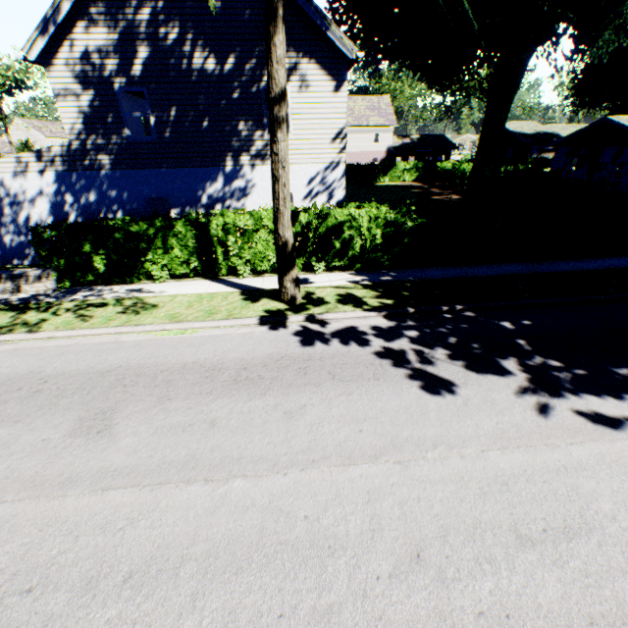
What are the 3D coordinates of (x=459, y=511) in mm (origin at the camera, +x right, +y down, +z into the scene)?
(1813, 2460, 3906)

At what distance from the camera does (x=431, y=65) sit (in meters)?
15.2

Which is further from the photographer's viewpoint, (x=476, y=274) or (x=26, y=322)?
(x=476, y=274)

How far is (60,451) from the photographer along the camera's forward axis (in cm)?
484

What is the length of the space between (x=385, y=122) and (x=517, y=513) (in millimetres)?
55323

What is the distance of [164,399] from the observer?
5.80m

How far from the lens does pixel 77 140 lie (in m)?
11.4

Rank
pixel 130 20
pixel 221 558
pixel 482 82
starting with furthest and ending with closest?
pixel 482 82, pixel 130 20, pixel 221 558

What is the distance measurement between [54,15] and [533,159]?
1973 inches

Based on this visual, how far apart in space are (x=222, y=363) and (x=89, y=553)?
3.64m

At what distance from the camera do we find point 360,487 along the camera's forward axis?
4.22m

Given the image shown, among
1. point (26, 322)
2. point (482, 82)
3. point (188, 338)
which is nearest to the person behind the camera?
point (188, 338)

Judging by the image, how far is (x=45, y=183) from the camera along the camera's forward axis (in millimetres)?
11977

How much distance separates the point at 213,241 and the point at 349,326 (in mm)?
5673

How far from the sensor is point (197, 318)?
27.6ft

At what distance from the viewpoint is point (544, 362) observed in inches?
257

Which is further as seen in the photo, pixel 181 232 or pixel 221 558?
pixel 181 232

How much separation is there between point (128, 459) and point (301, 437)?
2.61 m

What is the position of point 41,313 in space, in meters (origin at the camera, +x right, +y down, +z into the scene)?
(-7.70, -0.01, 8.88)

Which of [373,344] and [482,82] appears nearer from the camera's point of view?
[373,344]

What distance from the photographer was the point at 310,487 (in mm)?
4234

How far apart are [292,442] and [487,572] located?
278 centimetres

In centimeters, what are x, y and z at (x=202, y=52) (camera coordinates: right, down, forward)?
(-377, -886, 1064)
